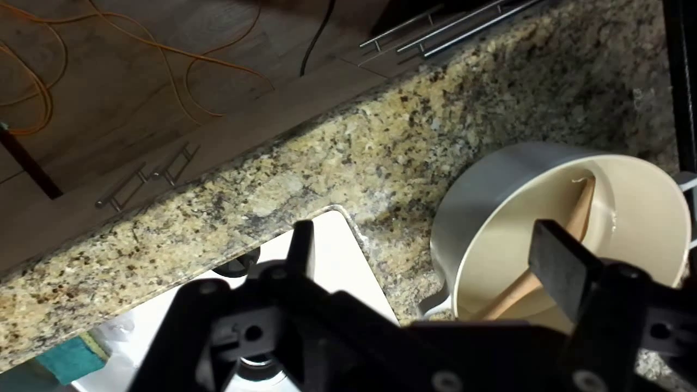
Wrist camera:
depth from camera for the pot at (472, 203)
Report lengths in meters. Roughly 0.382 m.
depth from camera for the spot at (646, 221)
Report lengths in meters. Roughly 0.423 m.
depth from camera for the spot at (321, 53)
Report lengths in meters. Roughly 1.188 m.
depth from camera for the spot at (85, 359)
Report lengths in meters. Roughly 0.612 m.
